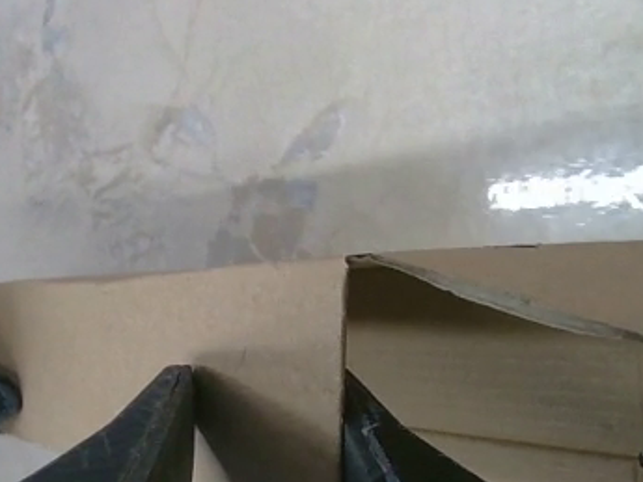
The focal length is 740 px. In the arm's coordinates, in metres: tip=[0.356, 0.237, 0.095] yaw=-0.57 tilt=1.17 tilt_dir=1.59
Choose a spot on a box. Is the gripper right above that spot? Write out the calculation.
Box: pixel (543, 365)
Where the gripper would land: (485, 361)
Error right in the picture ≈ 0.015 m
Error up in the picture ≈ 0.000 m
Picture right, in the arm's axes = (cos(yaw), sin(yaw)) = (cos(-0.57), sin(-0.57)) = (0.842, -0.540)
Picture up, in the arm's axes = (-sin(yaw), cos(yaw)) = (0.540, 0.842)
Move = error right × picture right + error up × picture up = 0.015 × (0.842, -0.540) + 0.000 × (0.540, 0.842) = (0.013, -0.008) m
Goal = tip + move = (0.356, 0.237) + (0.013, -0.008) = (0.369, 0.229) m
Length of the move = √(0.013² + (-0.008)²) = 0.015 m
Lined up (within 0.02 m)? 0.015 < 0.02, so yes
